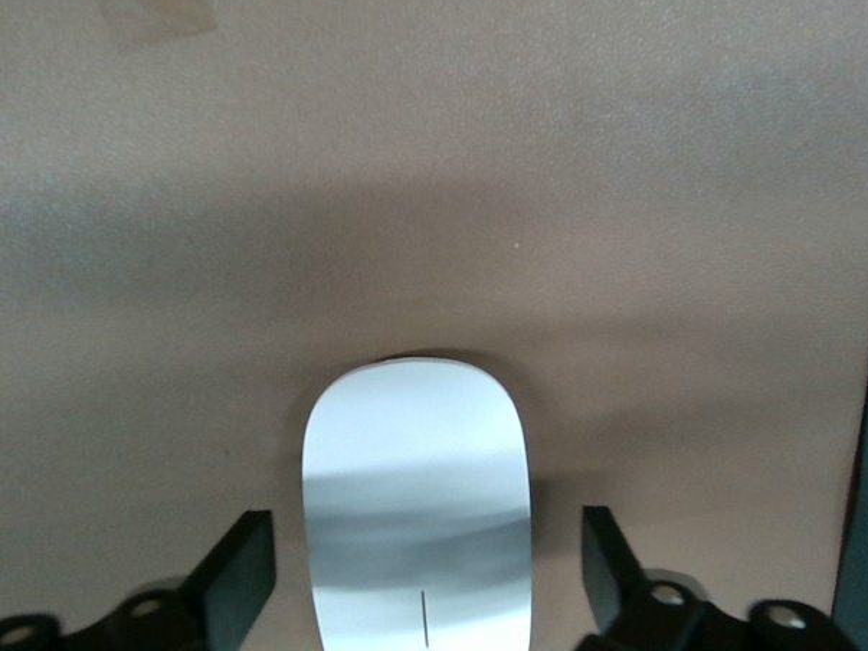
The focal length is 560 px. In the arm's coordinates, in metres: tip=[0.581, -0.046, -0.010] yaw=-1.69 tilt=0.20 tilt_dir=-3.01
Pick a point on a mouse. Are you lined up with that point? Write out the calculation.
Mouse: pixel (413, 470)
Where the gripper would land: (430, 522)
Offset right in the image ~ -0.003 m
Offset up in the image ~ 0.028 m
Image right, in the arm's axes = (cos(yaw), sin(yaw)) = (cos(-1.69), sin(-1.69)) = (-0.119, -0.993)
Image up, in the arm's axes = (-sin(yaw), cos(yaw)) = (0.993, -0.119)
Move = offset right * image right + offset up * image up = -0.003 * (-0.119, -0.993) + 0.028 * (0.993, -0.119) = (0.028, 0.000) m
New position = tip + move = (0.581, -0.046) + (0.028, 0.000) = (0.609, -0.046) m
Distance to move = sqrt(0.028**2 + 0.000**2) = 0.028 m
Lined up (within 0.02 m)? 0.028 >= 0.02, so no
